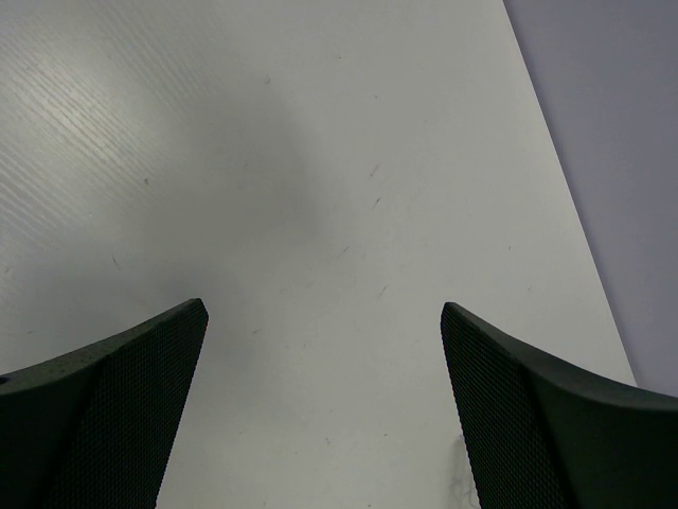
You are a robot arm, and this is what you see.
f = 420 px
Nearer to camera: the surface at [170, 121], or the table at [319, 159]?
The surface at [170, 121].
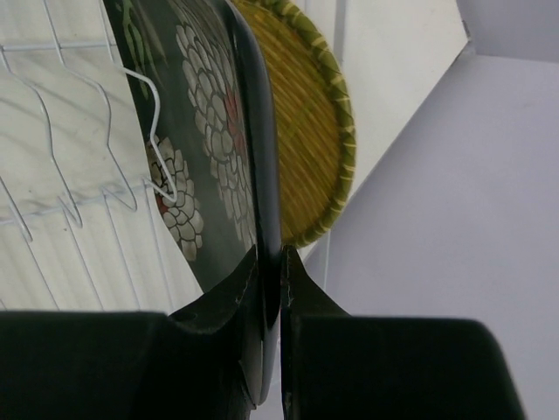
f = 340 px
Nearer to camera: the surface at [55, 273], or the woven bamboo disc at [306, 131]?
The woven bamboo disc at [306, 131].
